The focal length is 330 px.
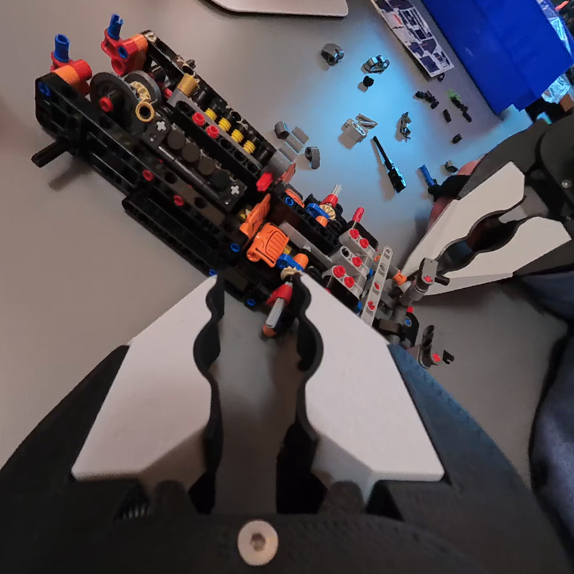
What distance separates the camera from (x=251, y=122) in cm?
23.4

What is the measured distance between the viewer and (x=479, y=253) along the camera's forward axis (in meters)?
0.24

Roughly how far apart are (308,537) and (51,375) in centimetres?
11.1

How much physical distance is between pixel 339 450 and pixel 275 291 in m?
0.11

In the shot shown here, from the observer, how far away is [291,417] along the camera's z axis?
16.5 cm

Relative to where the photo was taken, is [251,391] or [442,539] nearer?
[442,539]

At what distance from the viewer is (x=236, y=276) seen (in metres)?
0.16

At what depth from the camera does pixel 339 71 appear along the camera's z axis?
1.111 feet

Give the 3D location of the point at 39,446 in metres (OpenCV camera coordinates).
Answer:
(-0.050, 0.032, 0.060)

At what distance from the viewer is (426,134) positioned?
1.332 ft

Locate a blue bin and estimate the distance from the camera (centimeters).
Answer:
[486, 22], 56.3 centimeters

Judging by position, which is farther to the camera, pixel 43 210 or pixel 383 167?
pixel 383 167

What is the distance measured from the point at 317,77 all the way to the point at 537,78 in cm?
44.1

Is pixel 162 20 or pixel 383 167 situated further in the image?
pixel 383 167

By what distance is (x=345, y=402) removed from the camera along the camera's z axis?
2.97 inches

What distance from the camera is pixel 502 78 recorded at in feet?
1.91

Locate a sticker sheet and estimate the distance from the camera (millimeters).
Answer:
(404, 22), 506 millimeters

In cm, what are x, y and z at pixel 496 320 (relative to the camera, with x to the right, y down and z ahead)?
(19.9, 3.5, 33.8)

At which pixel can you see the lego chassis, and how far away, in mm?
(189, 172), 147 mm

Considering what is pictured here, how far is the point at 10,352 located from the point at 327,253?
14.7 centimetres
